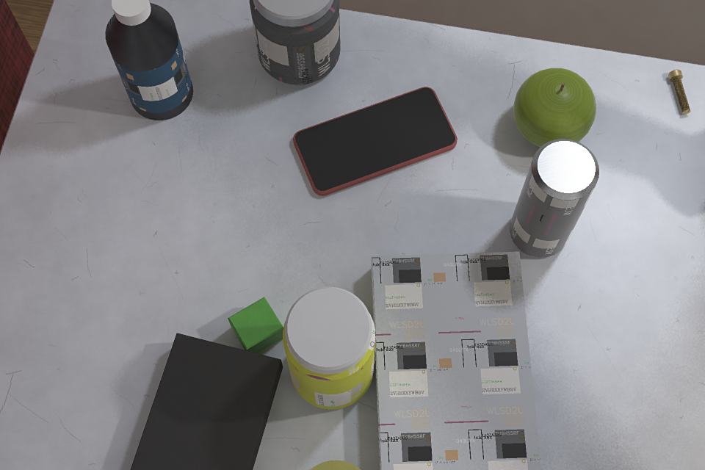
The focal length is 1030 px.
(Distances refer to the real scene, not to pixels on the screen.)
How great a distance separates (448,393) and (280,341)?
0.154 metres

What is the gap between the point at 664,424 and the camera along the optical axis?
2.833ft

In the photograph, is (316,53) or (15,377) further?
(316,53)

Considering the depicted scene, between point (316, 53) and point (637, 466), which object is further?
point (316, 53)

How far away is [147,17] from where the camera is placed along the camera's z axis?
85.6 centimetres

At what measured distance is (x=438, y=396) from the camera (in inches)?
33.15

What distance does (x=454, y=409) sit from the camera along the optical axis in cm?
83.8

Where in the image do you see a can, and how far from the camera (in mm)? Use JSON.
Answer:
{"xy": [553, 197], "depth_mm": 800}

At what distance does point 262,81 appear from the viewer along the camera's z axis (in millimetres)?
989

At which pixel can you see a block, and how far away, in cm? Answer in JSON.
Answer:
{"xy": [256, 326], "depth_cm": 86.8}

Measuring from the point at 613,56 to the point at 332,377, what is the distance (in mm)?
449

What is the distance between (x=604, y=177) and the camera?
0.950 m

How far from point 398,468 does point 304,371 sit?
0.120 metres

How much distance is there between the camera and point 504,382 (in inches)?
33.32

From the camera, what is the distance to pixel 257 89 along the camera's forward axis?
986 mm

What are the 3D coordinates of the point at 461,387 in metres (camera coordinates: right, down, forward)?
(0.089, 0.125, 0.845)

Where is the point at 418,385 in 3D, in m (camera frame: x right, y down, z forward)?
(0.054, 0.123, 0.846)

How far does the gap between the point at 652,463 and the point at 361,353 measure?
276 mm
